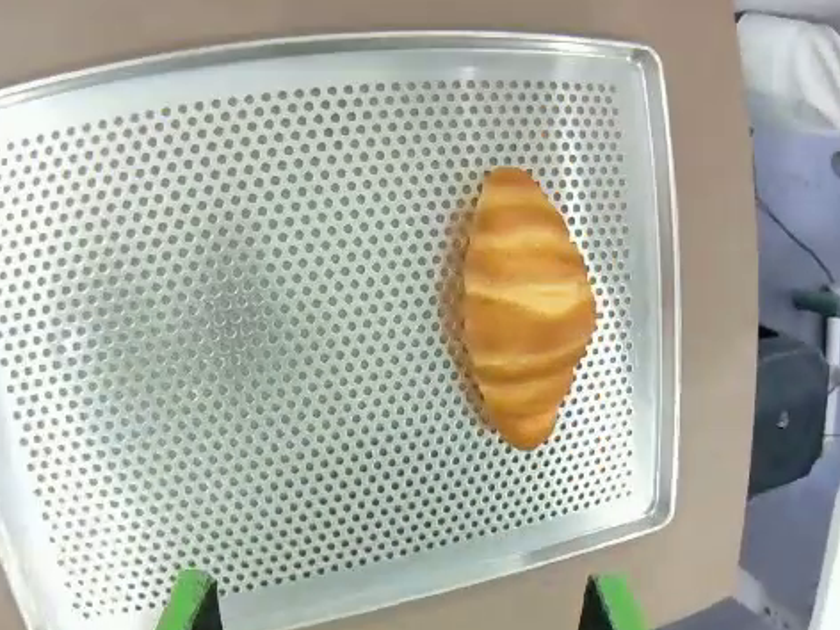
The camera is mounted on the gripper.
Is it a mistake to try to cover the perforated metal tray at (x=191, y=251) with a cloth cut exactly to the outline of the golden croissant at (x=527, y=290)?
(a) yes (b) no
(a)
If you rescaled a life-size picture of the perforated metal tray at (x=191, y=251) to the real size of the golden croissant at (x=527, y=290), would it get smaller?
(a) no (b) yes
(b)
